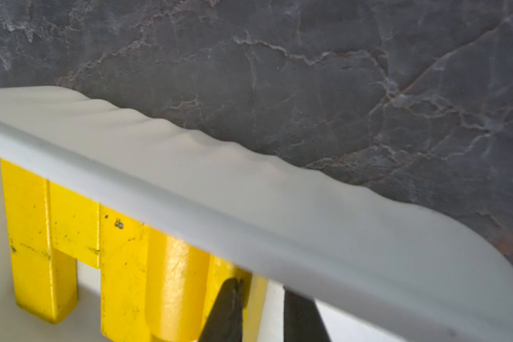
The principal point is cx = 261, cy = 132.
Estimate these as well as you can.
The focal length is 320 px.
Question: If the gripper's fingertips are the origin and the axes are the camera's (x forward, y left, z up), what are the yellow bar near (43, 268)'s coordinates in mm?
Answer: 63, 109, -17

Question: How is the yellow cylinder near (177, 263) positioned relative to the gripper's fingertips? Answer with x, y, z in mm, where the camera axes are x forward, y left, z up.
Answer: 13, 28, 6

